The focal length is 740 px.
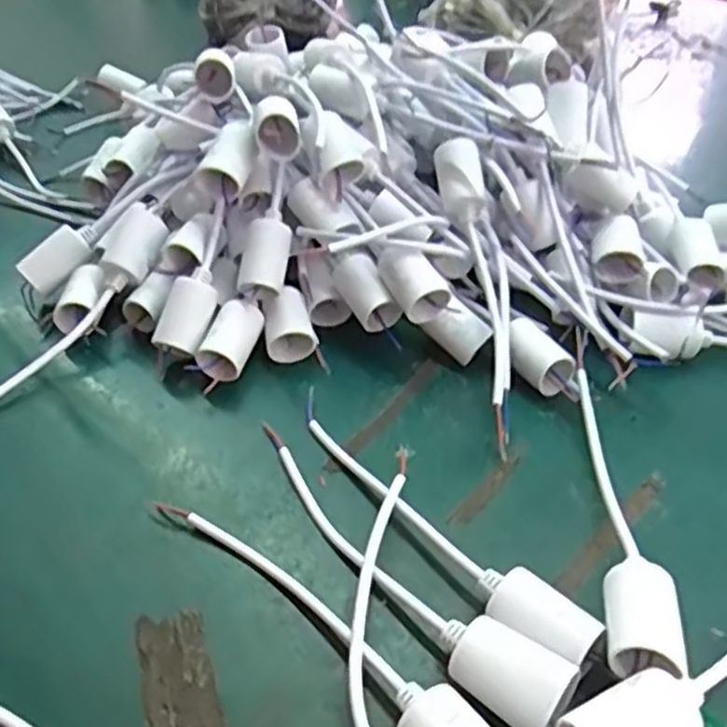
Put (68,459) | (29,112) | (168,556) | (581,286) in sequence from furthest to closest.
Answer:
(29,112) → (581,286) → (68,459) → (168,556)

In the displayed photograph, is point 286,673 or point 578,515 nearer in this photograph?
point 286,673

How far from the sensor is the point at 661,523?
1.199 ft

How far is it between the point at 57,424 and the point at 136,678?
16.6 centimetres

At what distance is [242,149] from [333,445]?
19.0 centimetres

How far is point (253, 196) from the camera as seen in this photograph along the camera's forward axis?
1.565 ft

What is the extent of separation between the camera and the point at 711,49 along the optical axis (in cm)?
91.5

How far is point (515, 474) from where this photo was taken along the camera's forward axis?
389 mm

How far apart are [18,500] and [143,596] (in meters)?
0.095

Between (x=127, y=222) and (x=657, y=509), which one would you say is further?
(x=127, y=222)

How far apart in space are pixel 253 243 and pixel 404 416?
0.454 feet

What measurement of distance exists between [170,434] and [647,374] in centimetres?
28.1

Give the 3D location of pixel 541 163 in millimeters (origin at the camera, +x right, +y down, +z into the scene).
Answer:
(116, -130, 479)

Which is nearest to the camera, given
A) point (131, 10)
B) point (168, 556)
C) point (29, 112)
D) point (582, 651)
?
point (582, 651)

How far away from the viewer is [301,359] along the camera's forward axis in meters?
0.454

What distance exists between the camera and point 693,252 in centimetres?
49.2

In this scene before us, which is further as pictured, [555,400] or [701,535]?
[555,400]

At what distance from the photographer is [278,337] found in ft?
1.448

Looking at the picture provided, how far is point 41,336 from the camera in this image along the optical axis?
47.9 cm

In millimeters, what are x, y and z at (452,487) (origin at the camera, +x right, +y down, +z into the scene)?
(46, 65, 383)

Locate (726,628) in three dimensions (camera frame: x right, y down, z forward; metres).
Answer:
(0.156, 0.114, 0.317)

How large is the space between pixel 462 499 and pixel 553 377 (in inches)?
3.88

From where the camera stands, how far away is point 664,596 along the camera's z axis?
11.71 inches
